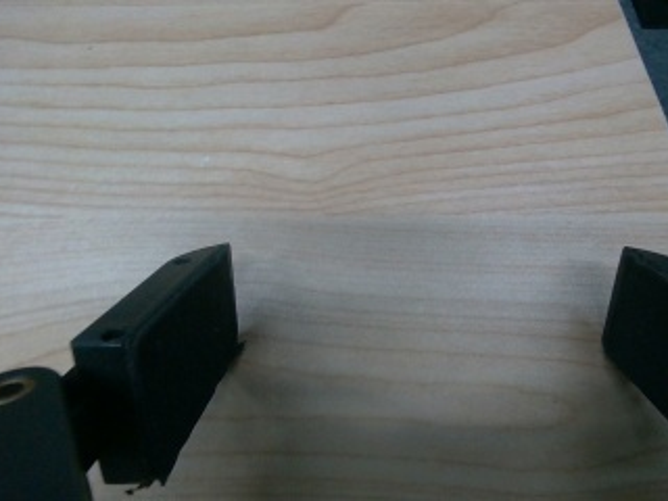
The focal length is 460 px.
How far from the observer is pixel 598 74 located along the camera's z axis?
0.130 metres

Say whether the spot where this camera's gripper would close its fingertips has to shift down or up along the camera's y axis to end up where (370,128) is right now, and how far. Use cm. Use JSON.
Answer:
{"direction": "up", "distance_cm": 4.1}

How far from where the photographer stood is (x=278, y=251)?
0.369ft

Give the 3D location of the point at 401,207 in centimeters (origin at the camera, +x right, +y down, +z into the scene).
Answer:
(1.7, -1.1, 11.5)

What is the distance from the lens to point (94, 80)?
14.6 cm

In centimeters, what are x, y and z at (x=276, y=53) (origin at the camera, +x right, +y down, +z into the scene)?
(-1.8, -6.3, 14.5)

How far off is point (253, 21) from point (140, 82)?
42mm

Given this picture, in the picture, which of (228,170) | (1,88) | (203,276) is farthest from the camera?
(1,88)

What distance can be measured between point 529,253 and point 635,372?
0.116ft

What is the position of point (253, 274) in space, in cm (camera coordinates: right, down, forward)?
(-1.9, 0.6, 11.0)

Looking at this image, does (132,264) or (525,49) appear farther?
(525,49)

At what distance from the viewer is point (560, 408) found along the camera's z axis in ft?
0.293

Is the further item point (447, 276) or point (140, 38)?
point (140, 38)

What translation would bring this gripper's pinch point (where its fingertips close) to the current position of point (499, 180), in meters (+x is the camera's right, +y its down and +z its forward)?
(0.025, -0.025, 0.005)

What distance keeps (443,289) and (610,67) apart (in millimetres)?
92

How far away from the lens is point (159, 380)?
6.5 cm

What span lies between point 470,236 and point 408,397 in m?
0.042

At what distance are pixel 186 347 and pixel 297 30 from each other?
117mm

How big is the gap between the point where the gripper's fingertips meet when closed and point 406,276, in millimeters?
5

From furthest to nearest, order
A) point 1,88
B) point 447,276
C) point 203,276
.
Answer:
point 1,88
point 447,276
point 203,276

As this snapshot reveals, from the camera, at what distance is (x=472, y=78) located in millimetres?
134

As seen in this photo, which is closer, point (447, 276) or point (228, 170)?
point (447, 276)

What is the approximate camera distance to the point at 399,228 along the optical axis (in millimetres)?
112

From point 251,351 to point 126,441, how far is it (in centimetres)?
3.9

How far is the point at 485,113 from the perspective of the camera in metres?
0.127

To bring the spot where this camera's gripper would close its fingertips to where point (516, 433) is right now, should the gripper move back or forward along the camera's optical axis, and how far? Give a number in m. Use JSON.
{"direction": "back", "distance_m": 0.023}

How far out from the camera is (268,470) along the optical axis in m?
0.090
